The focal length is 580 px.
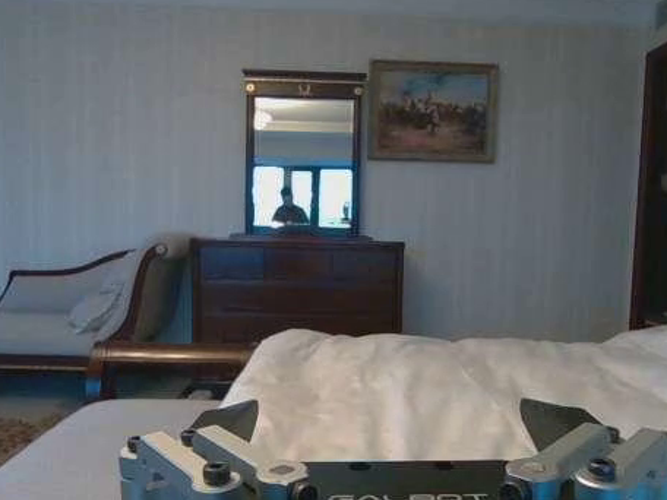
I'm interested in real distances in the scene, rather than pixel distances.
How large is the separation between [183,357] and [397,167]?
2.28m

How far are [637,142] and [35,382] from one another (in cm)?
396.1

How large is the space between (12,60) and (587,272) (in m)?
3.79

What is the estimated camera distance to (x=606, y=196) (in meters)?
3.65

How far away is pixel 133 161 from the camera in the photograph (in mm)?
3599

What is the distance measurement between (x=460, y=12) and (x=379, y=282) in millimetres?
1794

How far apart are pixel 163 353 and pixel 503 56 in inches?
114.78

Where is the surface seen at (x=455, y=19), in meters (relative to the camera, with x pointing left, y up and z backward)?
(-0.760, 1.426, -3.610)

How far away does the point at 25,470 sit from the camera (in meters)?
1.13

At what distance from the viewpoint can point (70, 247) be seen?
360.1 cm

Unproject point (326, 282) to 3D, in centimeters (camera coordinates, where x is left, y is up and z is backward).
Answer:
(3.3, -18.2, -315.4)

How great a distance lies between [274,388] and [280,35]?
297.1cm

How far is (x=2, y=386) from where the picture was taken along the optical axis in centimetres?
326.7

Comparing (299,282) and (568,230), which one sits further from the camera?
(568,230)

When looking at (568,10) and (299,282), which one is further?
(568,10)

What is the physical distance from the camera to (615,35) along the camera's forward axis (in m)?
3.63

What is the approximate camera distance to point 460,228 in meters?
3.64

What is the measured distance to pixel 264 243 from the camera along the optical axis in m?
3.15

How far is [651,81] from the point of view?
3.50 m

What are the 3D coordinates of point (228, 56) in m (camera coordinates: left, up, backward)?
(0.630, 1.174, -3.590)

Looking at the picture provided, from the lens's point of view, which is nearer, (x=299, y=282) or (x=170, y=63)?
(x=299, y=282)
